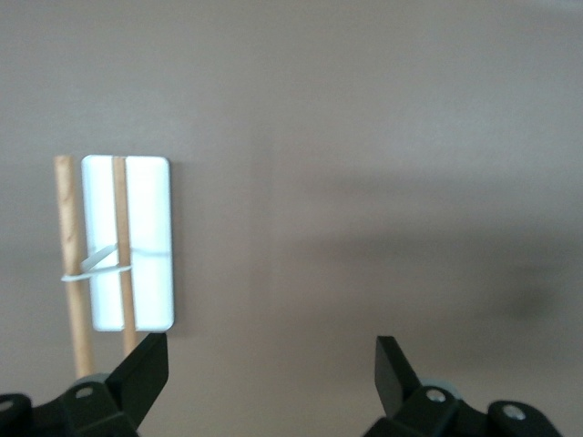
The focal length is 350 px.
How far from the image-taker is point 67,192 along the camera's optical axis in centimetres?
33.8

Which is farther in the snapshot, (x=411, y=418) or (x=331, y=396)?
(x=331, y=396)

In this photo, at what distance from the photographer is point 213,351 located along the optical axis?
1.692ft

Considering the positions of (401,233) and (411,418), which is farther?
(401,233)

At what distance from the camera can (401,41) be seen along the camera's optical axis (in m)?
0.46

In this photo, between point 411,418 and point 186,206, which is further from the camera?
point 186,206

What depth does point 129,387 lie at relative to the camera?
4.67 inches

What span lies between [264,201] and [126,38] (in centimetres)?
26.5

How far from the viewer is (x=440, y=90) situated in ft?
1.57

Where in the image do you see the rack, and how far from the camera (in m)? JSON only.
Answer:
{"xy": [147, 242], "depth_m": 0.475}

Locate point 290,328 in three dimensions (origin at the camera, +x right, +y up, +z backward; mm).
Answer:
(-6, -156, -521)

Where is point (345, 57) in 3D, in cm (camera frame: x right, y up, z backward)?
(6.7, 21.6, -46.1)

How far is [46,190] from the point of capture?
455 millimetres

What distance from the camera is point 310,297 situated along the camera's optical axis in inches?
20.27

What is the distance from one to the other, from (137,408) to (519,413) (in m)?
0.12

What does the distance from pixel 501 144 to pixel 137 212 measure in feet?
1.69

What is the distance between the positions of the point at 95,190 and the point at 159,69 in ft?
0.58

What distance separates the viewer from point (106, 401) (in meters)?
0.10
